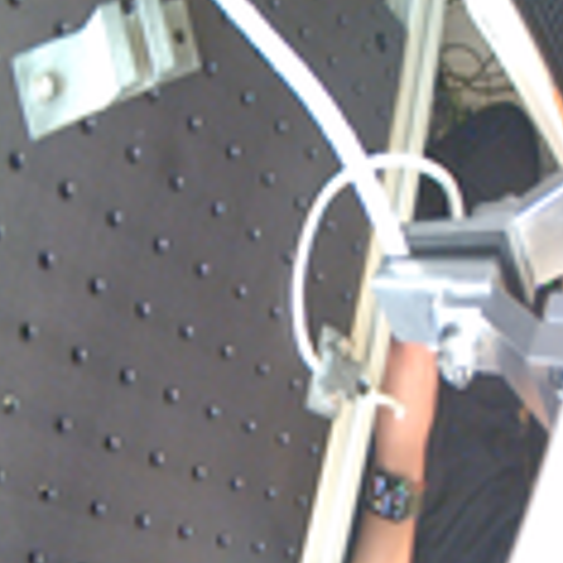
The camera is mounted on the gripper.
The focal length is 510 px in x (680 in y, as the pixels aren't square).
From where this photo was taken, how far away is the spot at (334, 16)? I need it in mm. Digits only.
303
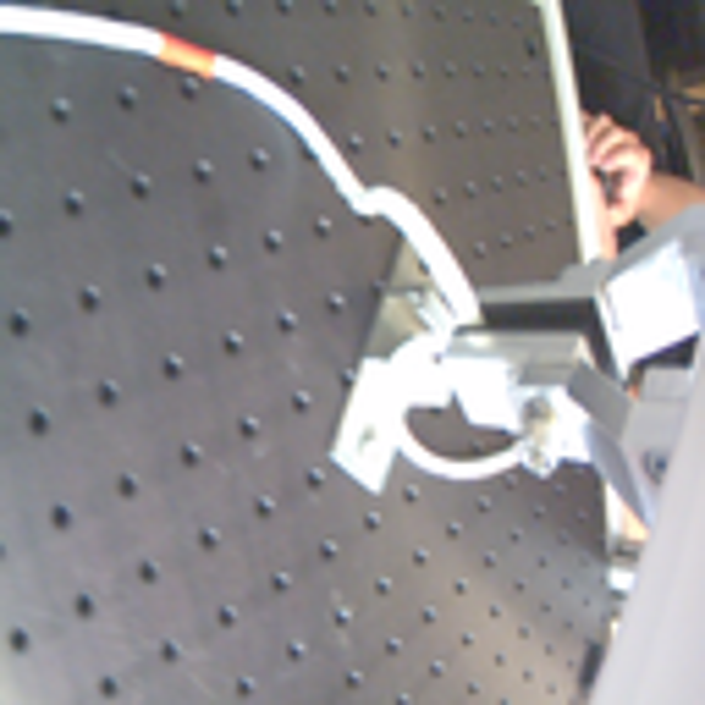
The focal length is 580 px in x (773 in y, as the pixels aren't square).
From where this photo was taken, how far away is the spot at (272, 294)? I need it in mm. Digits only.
221
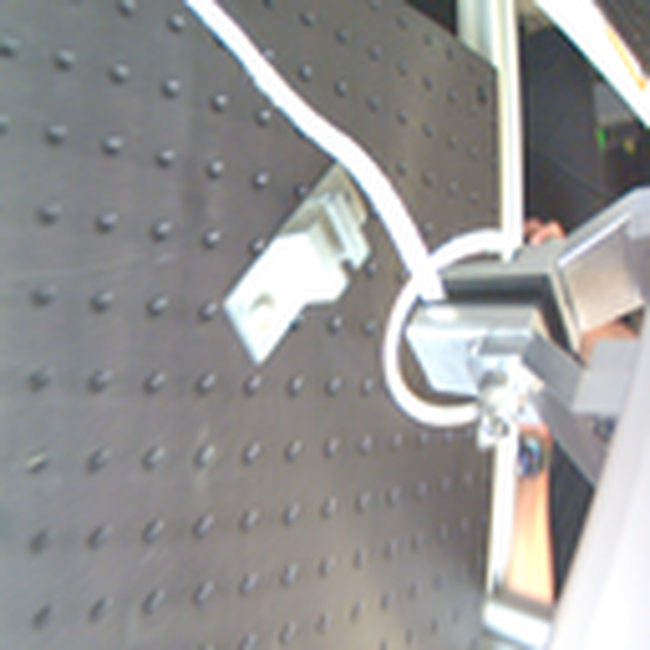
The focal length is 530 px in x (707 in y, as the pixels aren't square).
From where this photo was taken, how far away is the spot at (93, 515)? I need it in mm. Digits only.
201
